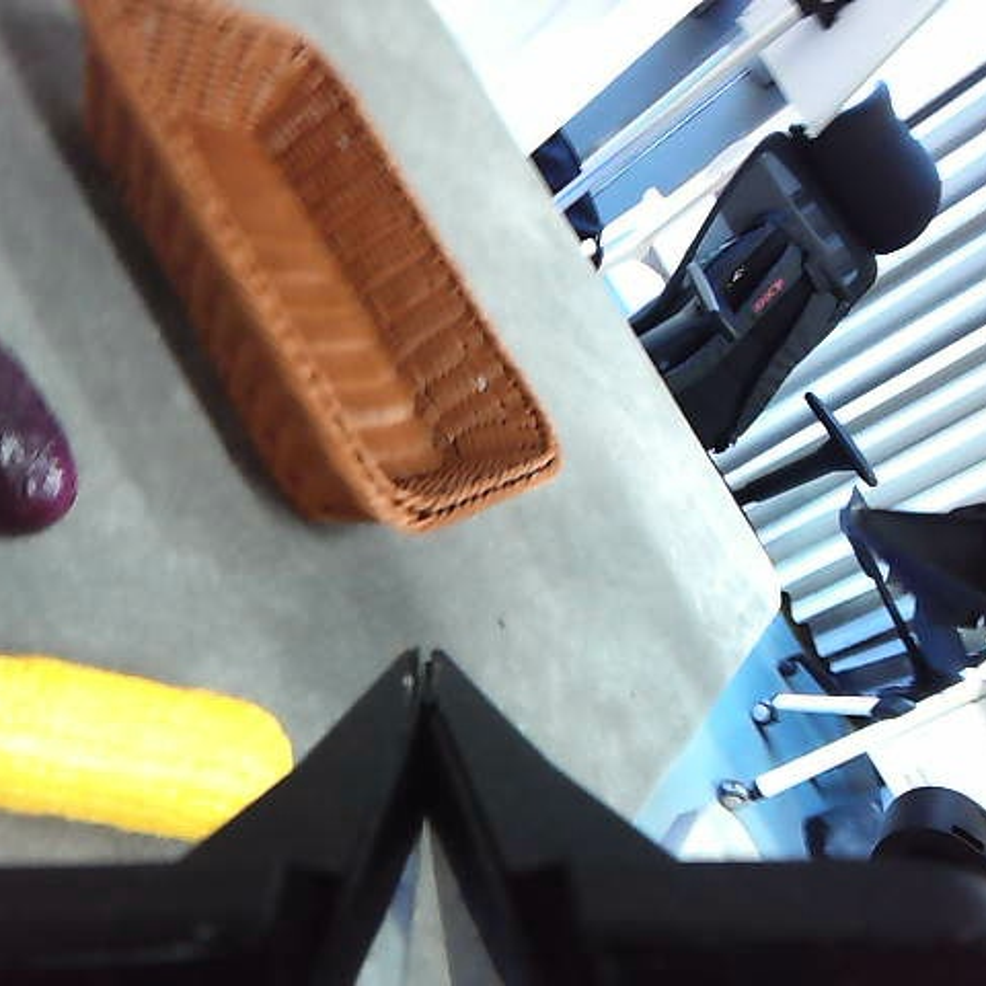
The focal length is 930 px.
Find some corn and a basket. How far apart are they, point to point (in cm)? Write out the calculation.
Corn: pixel (29, 734), depth ≈ 24.1 cm
Basket: pixel (387, 409), depth ≈ 50.9 cm
Difference in the image plane ≈ 13.5 cm
Depth difference = 50.9 - 24.1 = 26.8 cm
Total distance = sqrt(difference in the image plane^2 + depth difference^2) = sqrt(13.5^2 + 26.8^2) = 30.0 cm
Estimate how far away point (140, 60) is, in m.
0.408
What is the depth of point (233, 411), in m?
0.423
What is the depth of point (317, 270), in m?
0.530
